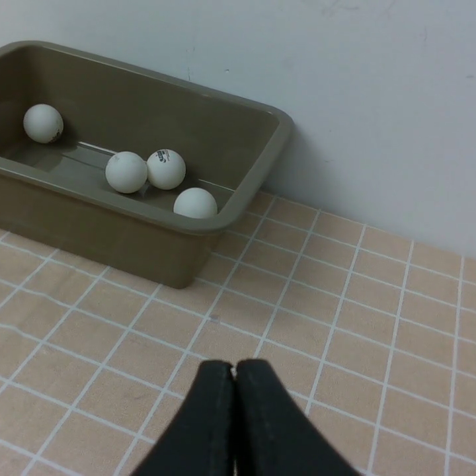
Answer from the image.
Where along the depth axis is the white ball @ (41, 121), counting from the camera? 61.3 centimeters
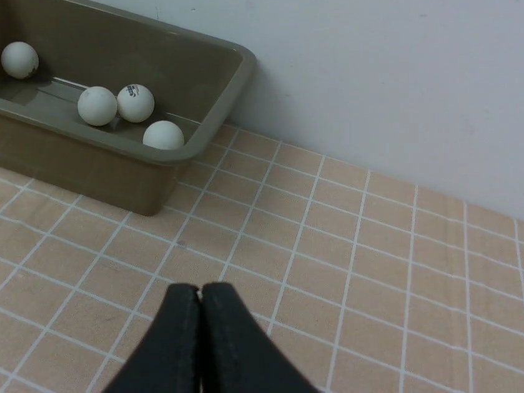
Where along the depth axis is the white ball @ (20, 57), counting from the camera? 61.4 centimeters
